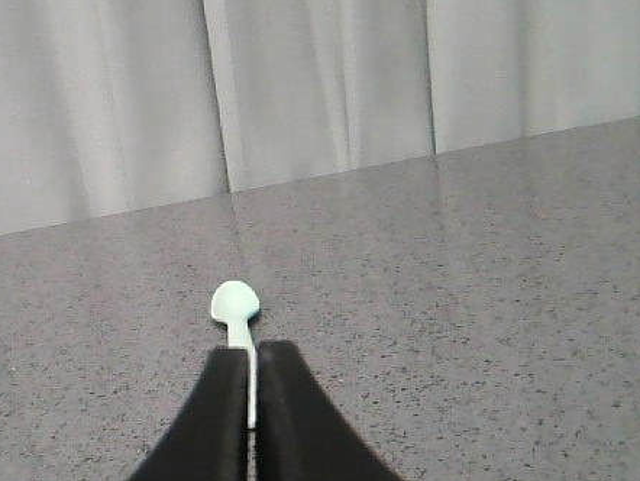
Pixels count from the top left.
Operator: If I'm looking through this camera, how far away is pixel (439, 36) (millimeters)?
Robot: Roughly 760 millimeters
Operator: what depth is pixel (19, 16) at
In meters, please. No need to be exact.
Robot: Roughly 0.68 meters
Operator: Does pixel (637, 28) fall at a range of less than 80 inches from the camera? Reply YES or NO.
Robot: YES
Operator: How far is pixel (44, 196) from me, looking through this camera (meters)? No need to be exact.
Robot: Roughly 0.73 meters
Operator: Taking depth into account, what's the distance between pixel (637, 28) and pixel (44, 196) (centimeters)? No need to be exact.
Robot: Roughly 67 centimeters
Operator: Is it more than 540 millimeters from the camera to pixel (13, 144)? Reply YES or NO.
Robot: YES
